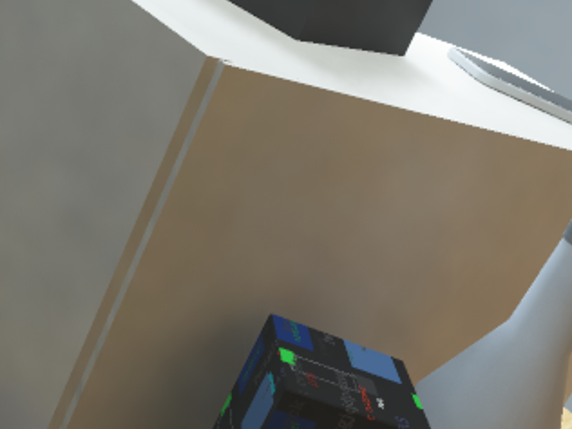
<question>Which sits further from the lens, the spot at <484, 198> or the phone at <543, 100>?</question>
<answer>the phone at <543, 100></answer>
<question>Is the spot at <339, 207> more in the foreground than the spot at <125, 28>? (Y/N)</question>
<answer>N</answer>
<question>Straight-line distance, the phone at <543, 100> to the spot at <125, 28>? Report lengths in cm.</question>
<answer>around 37.2 cm</answer>
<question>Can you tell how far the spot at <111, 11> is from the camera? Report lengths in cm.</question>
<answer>around 41.2 cm</answer>
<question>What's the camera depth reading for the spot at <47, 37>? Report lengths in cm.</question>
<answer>around 43.8 cm</answer>
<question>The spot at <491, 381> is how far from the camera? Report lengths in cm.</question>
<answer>around 45.2 cm</answer>
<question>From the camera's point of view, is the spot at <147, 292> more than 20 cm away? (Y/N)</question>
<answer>Y</answer>
